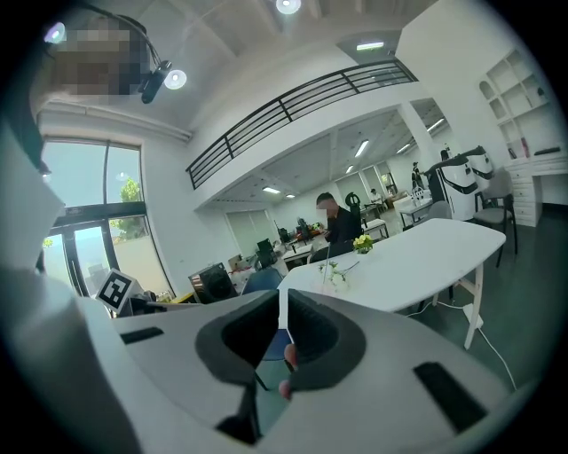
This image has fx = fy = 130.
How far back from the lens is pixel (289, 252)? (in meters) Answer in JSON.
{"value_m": 2.80}
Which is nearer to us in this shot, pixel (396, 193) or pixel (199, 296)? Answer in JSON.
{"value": "pixel (199, 296)"}
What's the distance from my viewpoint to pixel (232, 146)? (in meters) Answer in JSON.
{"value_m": 2.79}
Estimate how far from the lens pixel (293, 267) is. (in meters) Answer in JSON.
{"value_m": 2.69}
